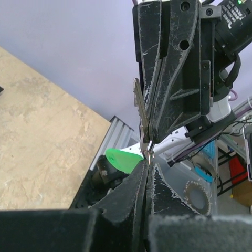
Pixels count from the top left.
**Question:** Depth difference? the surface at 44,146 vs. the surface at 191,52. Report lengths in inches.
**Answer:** 20.1in

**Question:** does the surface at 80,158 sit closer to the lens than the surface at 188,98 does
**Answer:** no

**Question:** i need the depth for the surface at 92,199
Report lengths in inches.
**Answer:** 26.2in

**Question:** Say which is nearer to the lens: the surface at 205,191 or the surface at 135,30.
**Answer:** the surface at 135,30

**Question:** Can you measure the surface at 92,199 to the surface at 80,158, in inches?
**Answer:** 5.5in

